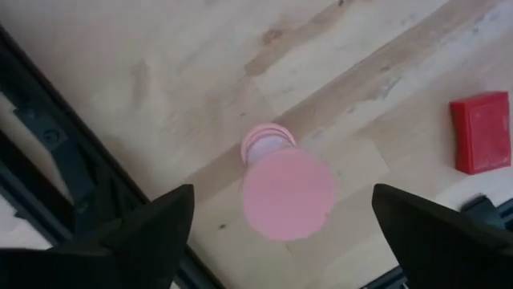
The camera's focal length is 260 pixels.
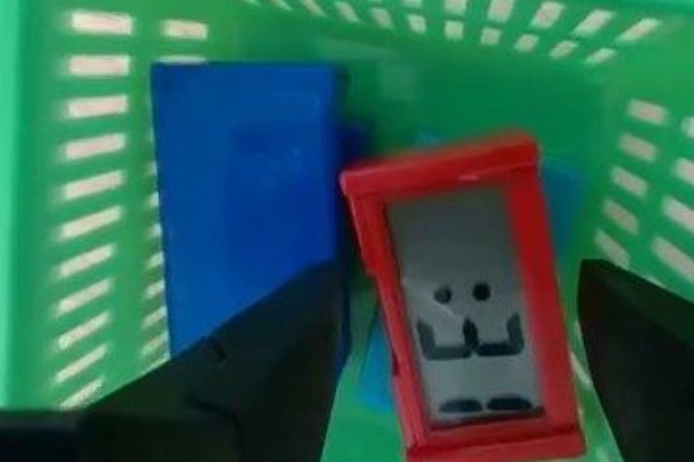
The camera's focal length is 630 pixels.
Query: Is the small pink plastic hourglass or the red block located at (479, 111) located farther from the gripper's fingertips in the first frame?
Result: red block
